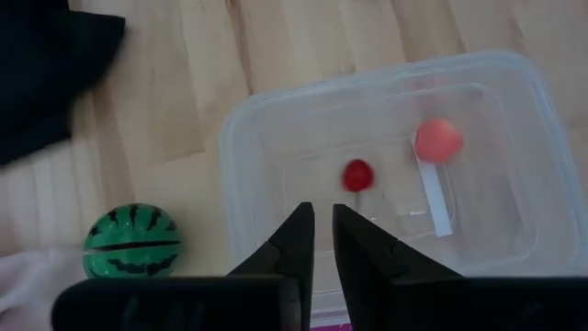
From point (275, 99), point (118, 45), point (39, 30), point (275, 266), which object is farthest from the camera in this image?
point (118, 45)

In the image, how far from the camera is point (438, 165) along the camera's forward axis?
0.783ft

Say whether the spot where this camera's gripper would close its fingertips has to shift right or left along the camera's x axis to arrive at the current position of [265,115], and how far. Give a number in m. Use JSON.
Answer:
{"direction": "left", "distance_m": 0.028}

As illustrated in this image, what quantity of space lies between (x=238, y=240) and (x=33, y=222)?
221mm

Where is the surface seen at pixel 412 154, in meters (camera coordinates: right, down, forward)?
(0.095, -0.011, 0.242)

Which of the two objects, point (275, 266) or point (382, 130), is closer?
point (275, 266)

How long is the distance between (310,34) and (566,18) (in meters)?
0.220

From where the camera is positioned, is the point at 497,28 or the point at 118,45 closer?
the point at 497,28

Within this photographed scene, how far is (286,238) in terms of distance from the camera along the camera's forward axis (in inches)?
3.00

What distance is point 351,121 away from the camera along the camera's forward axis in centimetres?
25.0

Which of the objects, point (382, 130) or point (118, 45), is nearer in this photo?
point (382, 130)

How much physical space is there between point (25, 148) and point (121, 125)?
0.294 feet

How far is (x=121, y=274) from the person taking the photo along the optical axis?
0.611 feet

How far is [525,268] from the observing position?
0.726ft

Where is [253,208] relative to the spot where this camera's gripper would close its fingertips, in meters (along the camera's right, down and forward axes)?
(-0.037, 0.006, 0.075)

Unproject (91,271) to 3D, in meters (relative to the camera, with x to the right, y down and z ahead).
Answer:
(-0.130, 0.066, 0.187)

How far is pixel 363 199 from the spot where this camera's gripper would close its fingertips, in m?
0.136

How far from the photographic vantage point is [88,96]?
279mm

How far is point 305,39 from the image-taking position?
0.269m

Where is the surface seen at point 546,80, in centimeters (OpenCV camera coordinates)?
(20.9, -7.3, 24.6)

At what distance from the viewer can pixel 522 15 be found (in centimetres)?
25.7

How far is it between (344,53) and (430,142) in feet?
0.353

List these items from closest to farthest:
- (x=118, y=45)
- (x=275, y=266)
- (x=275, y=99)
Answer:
(x=275, y=266), (x=275, y=99), (x=118, y=45)

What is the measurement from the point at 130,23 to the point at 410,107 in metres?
0.278

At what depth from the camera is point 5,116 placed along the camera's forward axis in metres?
0.255

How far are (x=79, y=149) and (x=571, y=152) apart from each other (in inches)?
16.50

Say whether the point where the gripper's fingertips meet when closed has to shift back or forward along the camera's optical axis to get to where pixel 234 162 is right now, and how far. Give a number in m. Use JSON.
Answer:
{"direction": "forward", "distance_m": 0.058}
